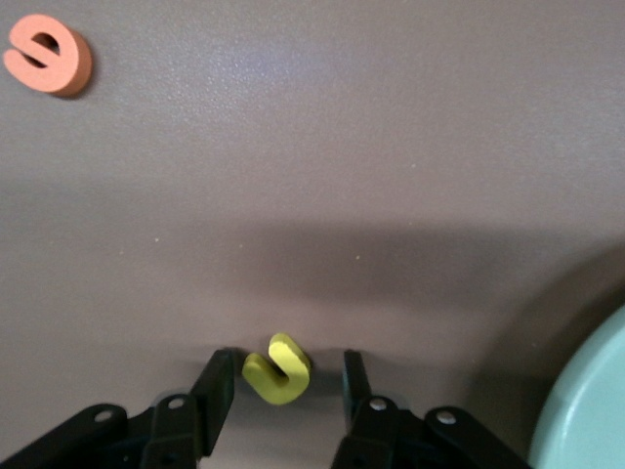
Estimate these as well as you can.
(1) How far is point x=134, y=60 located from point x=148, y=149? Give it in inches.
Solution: approximately 1.3 inches
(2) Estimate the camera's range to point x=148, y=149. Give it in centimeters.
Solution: approximately 14.6 centimeters
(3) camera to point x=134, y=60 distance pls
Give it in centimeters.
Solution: approximately 14.1 centimeters
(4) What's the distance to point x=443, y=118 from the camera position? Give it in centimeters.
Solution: approximately 14.1 centimeters
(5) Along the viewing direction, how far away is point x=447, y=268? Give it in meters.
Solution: approximately 0.150 meters
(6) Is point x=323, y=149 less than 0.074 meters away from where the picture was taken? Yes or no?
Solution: no
